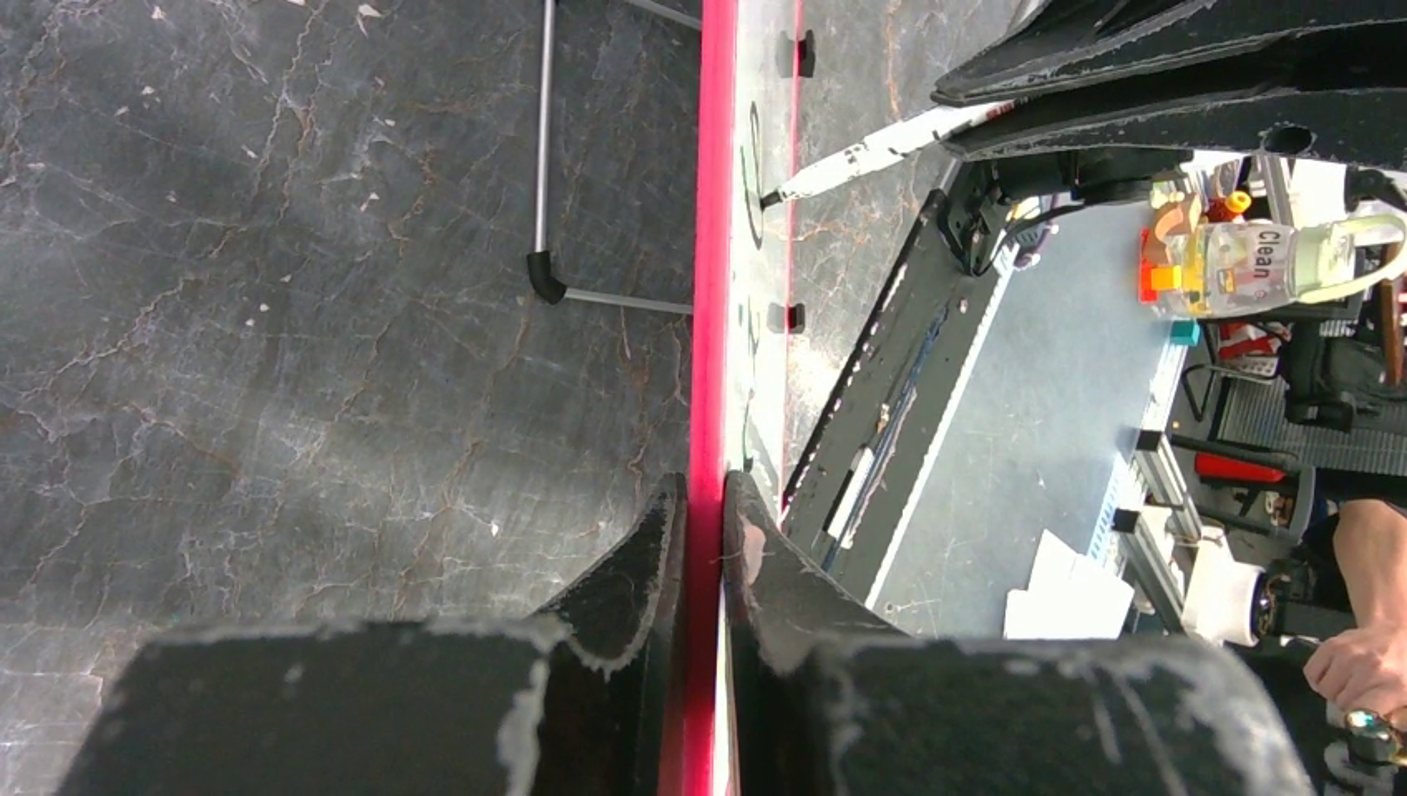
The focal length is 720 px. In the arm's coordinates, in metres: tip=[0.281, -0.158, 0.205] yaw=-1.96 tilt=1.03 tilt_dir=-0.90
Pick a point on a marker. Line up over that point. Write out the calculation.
Marker: pixel (855, 161)
Spot straight below the gripper: (411, 432)
Offset right in the image ~ 0.069 m
Offset up in the image ~ 0.083 m
Image right, in the arm's axes = (cos(yaw), sin(yaw)) = (cos(-1.96), sin(-1.96)) = (-0.379, -0.925)
Image up, in the arm's axes = (-sin(yaw), cos(yaw)) = (0.925, -0.379)
Move = offset right * image right + offset up * image up = 0.069 * (-0.379, -0.925) + 0.083 * (0.925, -0.379) = (0.051, -0.095) m
Goal = tip + move = (0.281, -0.158) + (0.051, -0.095) = (0.332, -0.253) m
Distance to move = sqrt(0.051**2 + (-0.095)**2) = 0.108 m
Lined up to begin with (within 0.02 m)? 0.108 >= 0.02, so no
